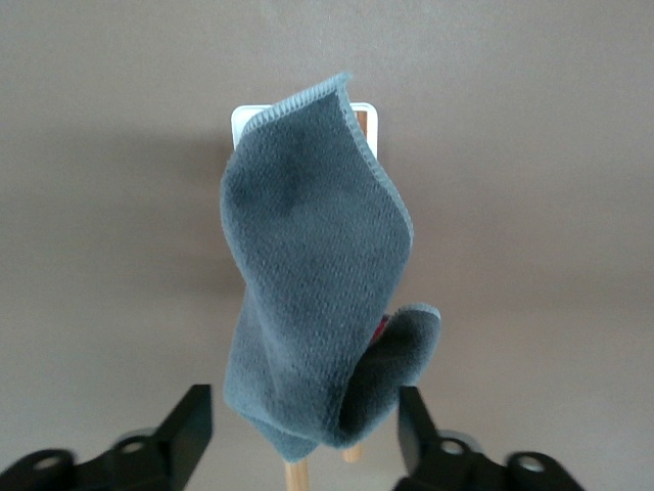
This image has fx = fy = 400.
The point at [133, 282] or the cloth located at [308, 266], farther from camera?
the point at [133, 282]

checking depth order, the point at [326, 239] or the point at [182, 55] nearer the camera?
the point at [326, 239]

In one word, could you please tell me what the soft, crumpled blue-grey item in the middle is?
Cloth

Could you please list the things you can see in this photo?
I can see a blue-grey cloth, a white-edged object and light wooden pieces partly hidden beneath it, and two black gripper jaws.

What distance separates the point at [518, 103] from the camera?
approx. 297 mm

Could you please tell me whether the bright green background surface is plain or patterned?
The background surface looks plain, but it is actually greyish beige rather than bright green.

